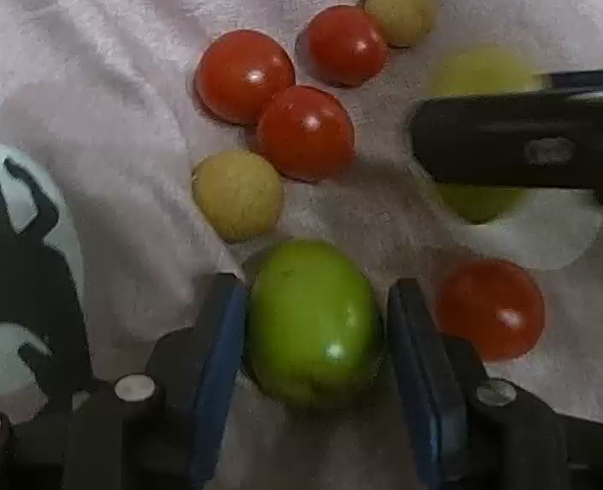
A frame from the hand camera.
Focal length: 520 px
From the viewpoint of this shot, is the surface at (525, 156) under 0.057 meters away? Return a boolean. False
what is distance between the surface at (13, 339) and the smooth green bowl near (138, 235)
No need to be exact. I don't see the smooth green bowl anywhere in the frame.
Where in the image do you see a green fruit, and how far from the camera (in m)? (313, 325), 0.11 meters
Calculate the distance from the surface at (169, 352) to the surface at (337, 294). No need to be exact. Straight line: 0.04 meters.
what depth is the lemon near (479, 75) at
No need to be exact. It's 0.11 meters away.
